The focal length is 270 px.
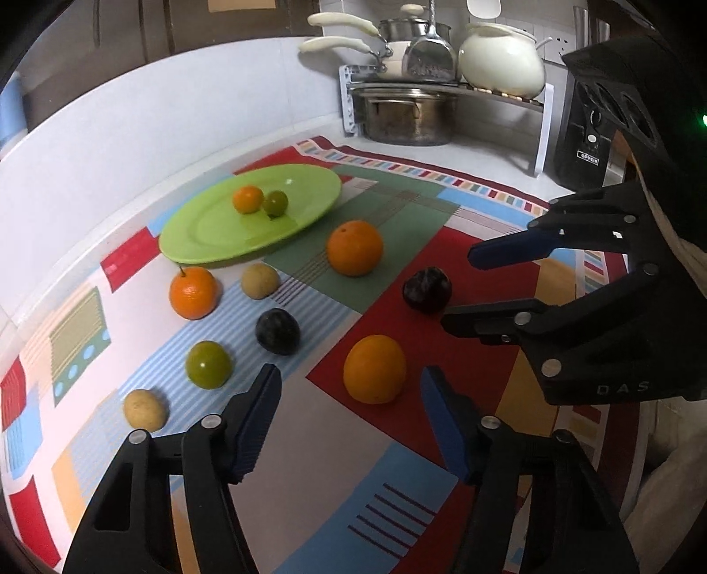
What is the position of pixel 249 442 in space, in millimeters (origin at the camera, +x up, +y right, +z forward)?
(-45, -32, 72)

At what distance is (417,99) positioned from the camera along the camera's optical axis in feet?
1.20

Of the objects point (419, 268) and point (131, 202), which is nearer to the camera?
point (419, 268)

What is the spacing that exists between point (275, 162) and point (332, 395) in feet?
1.27

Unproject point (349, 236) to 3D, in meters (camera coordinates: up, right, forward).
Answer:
(0.043, -0.001, 0.182)

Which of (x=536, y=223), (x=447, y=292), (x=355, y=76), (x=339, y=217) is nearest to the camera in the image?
(x=536, y=223)

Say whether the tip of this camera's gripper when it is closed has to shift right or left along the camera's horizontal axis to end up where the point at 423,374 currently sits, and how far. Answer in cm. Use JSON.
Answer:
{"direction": "right", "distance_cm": 3.1}

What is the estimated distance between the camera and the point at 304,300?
18.8cm

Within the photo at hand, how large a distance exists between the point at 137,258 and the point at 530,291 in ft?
1.35

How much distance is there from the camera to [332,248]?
185mm

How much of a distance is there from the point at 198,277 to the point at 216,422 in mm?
132

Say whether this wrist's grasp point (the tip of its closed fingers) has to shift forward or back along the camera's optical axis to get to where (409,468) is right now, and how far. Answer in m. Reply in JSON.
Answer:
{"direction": "back", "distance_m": 0.023}

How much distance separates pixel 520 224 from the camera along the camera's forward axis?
0.787 feet

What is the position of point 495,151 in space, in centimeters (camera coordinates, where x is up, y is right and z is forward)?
(30.4, 29.7, 43.7)

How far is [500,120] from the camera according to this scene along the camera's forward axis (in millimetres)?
447

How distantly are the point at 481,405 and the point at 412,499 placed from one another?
2.39 inches

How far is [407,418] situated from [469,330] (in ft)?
0.17

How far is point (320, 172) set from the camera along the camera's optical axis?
12.26 inches

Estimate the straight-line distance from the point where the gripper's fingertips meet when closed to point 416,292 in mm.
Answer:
62

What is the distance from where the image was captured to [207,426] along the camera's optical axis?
0.07 m

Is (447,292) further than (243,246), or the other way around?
(243,246)

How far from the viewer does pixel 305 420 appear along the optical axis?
129mm

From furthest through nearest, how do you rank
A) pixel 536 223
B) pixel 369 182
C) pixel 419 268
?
pixel 369 182, pixel 419 268, pixel 536 223

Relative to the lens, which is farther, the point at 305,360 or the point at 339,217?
the point at 339,217

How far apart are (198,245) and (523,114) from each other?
2.176 ft

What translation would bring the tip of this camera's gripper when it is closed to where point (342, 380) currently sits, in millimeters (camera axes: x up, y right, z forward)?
(-10, -4, 14)

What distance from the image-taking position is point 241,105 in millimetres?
326
